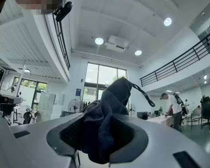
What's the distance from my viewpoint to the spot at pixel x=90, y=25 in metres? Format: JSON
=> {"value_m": 3.53}
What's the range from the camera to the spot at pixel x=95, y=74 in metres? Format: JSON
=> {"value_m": 5.09}
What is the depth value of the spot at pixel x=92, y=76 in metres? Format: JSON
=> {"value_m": 4.95}
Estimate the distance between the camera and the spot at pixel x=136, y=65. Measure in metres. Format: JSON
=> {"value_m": 5.86}
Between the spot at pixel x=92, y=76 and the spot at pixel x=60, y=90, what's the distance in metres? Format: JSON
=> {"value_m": 2.44}
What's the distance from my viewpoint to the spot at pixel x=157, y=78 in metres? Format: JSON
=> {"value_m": 4.34}
